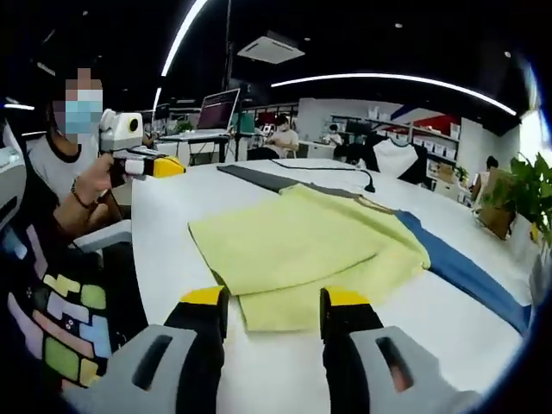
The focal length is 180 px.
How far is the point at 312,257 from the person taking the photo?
203 mm

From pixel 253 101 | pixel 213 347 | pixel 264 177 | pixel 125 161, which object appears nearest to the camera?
pixel 213 347

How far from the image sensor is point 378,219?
0.313 metres

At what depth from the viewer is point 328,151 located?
3.465 meters

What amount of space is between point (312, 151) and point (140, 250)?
371.2 cm

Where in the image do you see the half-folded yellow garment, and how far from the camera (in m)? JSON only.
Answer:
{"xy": [302, 246], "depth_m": 0.223}

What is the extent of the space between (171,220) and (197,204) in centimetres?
7.0

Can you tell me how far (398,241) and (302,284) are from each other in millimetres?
188

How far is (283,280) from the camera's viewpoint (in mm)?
166

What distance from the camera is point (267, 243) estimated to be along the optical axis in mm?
223

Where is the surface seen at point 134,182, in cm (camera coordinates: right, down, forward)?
(-41.6, -7.1, 42.6)

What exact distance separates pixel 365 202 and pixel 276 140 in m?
2.470

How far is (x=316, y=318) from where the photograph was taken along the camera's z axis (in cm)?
12.5

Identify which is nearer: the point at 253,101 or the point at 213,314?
the point at 213,314

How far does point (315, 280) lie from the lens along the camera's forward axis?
0.549ft

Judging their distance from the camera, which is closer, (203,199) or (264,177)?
(203,199)

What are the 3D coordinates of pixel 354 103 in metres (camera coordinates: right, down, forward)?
(2.561, -3.292, 4.721)

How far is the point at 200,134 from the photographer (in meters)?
0.771
